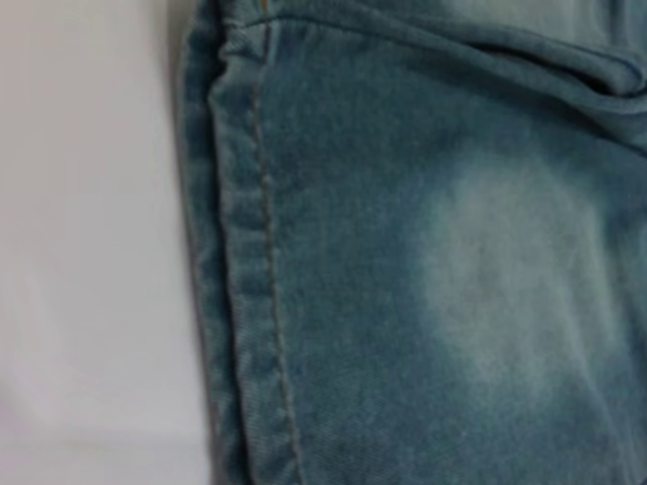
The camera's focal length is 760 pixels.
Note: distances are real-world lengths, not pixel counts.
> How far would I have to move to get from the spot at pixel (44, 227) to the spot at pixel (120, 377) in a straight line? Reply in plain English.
In the real scene, the spot at pixel (44, 227) and the spot at pixel (120, 377) are separated by 4 centimeters, point to point.
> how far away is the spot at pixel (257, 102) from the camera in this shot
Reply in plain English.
The distance from the camera to the spot at pixel (257, 102) is 22 centimeters.
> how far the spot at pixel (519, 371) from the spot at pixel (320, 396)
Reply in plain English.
The distance from the spot at pixel (519, 371) to the spot at pixel (320, 396) is 11 centimeters.
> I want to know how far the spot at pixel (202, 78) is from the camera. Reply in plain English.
As far as I can tell, the spot at pixel (202, 78) is 20 centimeters from the camera.
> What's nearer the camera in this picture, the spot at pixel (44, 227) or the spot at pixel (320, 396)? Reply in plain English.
Of the spot at pixel (44, 227) and the spot at pixel (320, 396), the shallower in depth is the spot at pixel (44, 227).
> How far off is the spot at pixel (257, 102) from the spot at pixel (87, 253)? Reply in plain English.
The Euclidean distance from the spot at pixel (87, 253) to the spot at pixel (257, 102) measures 7 centimeters.
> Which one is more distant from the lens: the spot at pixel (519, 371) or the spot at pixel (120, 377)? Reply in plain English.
Comparing the spot at pixel (120, 377) and the spot at pixel (519, 371), the more distant object is the spot at pixel (519, 371).
